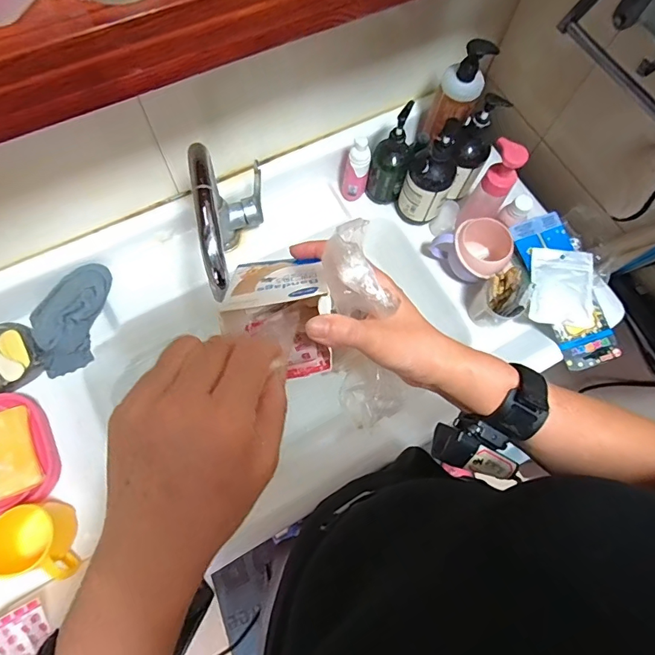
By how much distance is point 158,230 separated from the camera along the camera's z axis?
0.684 m

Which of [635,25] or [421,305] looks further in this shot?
[421,305]

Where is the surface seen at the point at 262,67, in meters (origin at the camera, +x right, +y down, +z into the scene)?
(-0.091, -0.364, 0.607)

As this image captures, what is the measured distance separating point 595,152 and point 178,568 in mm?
880

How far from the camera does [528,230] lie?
2.251ft

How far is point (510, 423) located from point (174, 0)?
0.404m

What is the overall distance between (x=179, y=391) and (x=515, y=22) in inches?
33.91

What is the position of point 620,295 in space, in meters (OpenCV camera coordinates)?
(0.471, -0.052, 0.695)

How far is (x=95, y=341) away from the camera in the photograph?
669 mm

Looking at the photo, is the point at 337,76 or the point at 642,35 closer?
the point at 642,35

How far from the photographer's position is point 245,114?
24.53 inches

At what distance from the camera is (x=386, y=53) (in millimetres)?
702

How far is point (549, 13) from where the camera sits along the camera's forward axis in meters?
0.685

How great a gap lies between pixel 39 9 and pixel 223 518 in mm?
366

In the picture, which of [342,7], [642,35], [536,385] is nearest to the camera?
[536,385]

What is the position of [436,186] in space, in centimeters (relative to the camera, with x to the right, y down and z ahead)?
(16.8, -21.7, 66.4)

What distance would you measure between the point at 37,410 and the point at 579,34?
0.837 metres

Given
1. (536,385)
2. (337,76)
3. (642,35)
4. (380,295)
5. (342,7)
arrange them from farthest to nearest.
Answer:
(337,76) > (642,35) > (342,7) > (536,385) > (380,295)

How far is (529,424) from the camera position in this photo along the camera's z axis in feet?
1.075

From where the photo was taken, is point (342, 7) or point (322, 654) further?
point (342, 7)

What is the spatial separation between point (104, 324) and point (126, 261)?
109 millimetres

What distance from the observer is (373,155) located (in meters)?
0.689

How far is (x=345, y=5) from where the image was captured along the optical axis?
0.389 metres
